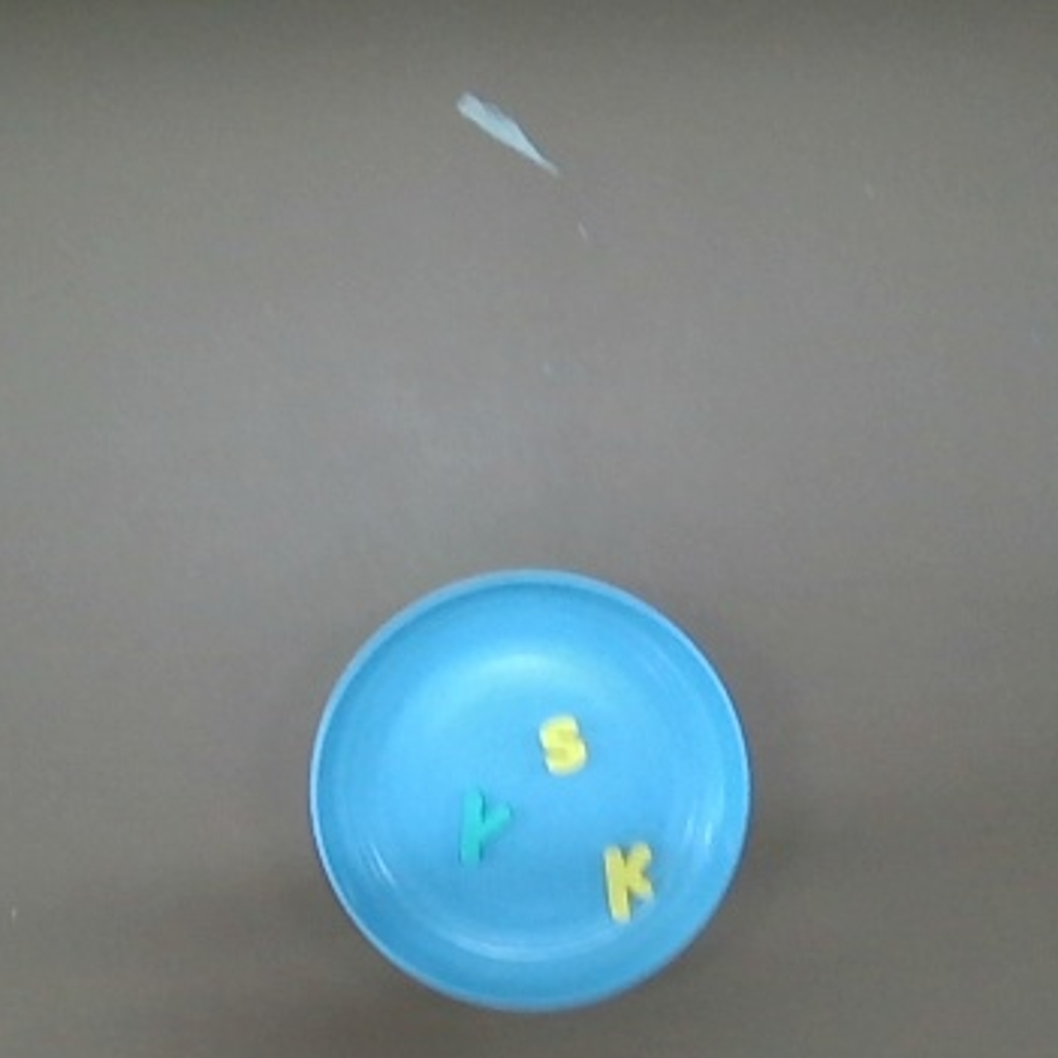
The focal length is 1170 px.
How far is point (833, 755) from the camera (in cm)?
55.2
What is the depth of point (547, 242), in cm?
53.9
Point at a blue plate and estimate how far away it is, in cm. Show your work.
Location: (529, 758)
Edge pixels: (376, 636), (685, 945)
Size in pixels = √((685 - 376)² + (945 - 636)²) = 437 px
True size ≈ 19.8 cm
Distance = focal length × true size / size in pixels = 1170 × 19.8 / 437 = 53.0 cm
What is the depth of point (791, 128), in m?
0.537
